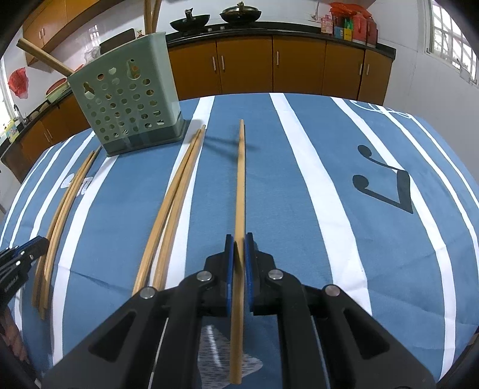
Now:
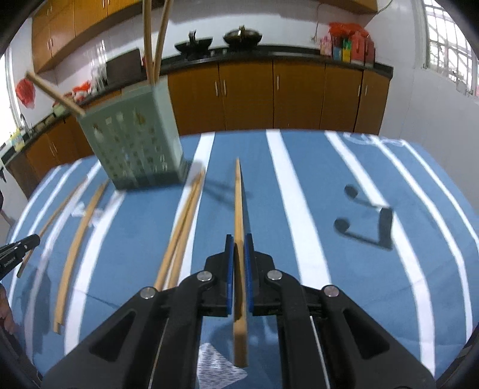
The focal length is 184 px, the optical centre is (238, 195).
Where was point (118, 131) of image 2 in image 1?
[110, 86]
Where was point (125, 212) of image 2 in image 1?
[116, 175]
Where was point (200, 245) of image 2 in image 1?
[200, 200]
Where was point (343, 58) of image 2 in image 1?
[345, 37]
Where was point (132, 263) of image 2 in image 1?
[121, 229]
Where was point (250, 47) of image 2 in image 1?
[248, 24]
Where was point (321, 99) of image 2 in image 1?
[322, 76]
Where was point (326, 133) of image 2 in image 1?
[333, 98]
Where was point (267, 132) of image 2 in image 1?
[270, 94]
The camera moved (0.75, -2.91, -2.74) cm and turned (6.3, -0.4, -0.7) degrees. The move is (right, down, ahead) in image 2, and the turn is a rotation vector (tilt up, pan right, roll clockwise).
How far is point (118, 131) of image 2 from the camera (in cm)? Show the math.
In image 1: (110, 86)
Lens distortion: too large to triangulate
Estimated depth ≈ 18.8 cm
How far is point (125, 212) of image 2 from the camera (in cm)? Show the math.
In image 1: (116, 175)
Lens distortion: too large to triangulate
Estimated depth ≈ 22.6 cm
